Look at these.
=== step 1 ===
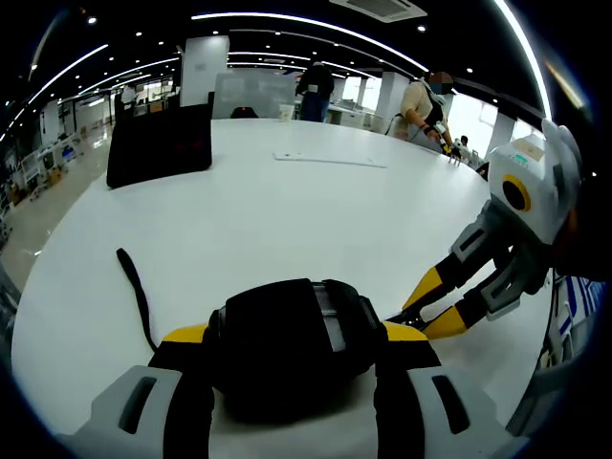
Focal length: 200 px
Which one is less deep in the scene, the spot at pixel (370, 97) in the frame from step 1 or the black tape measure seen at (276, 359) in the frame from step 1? The black tape measure seen at (276, 359) in the frame from step 1
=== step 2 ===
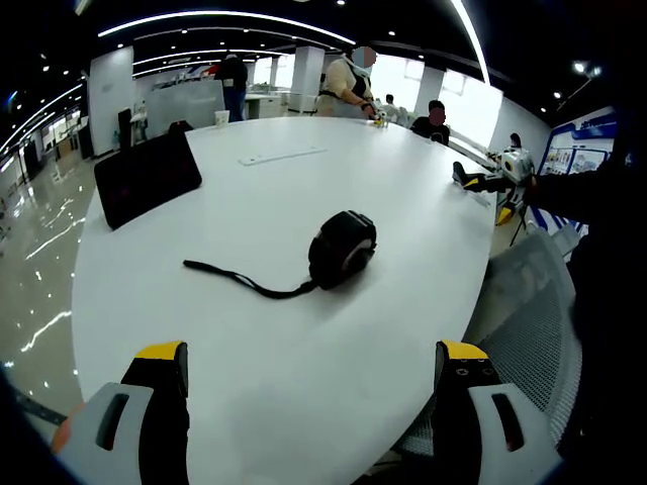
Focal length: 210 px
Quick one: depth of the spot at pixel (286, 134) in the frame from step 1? Approx. 630 millimetres
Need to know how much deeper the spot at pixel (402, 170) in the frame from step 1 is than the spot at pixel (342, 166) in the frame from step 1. Approx. 81 millimetres
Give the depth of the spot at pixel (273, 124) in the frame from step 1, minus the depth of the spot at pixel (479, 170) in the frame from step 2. -392 millimetres
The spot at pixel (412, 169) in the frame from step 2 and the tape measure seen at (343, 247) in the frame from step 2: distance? Approx. 654 millimetres
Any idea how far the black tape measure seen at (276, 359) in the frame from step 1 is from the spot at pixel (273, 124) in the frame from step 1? Approx. 867 millimetres
